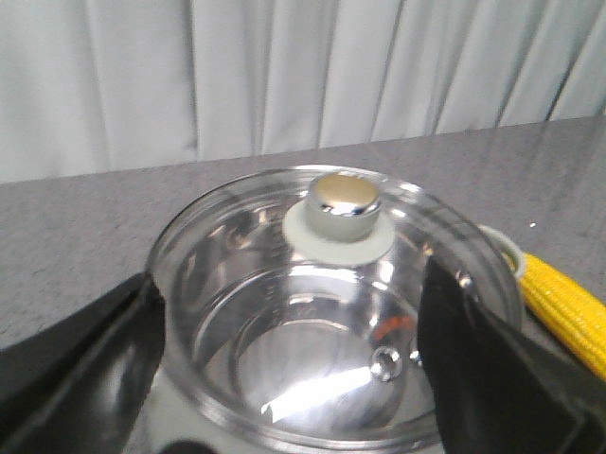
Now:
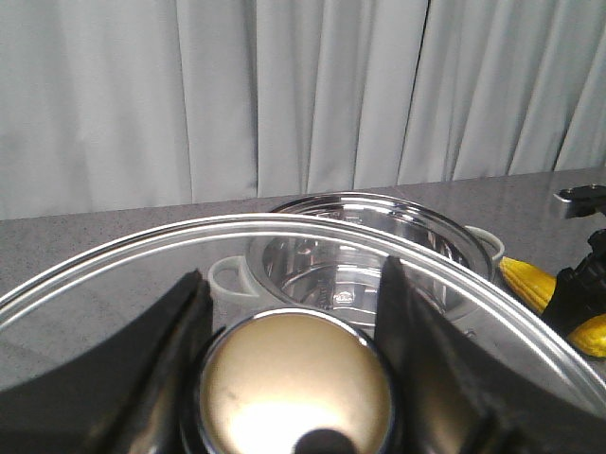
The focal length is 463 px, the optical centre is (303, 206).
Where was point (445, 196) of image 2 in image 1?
[427, 153]
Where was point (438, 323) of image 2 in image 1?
on the gripper
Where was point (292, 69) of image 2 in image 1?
out of view
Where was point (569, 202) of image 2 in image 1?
moved
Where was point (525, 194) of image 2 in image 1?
[520, 151]
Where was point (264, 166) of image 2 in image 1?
[204, 123]
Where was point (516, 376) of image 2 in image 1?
on the gripper
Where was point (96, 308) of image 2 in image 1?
out of view
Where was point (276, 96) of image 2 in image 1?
[214, 29]
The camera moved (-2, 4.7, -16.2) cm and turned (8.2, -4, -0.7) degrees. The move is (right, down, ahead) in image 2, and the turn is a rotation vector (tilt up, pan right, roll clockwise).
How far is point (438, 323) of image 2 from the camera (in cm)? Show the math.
Same point in image 1: it moves with the camera, so can't triangulate
Depth ≈ 9.3 cm
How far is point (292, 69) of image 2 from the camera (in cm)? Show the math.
Same point in image 1: out of view, so can't triangulate
Depth ≈ 75.1 cm
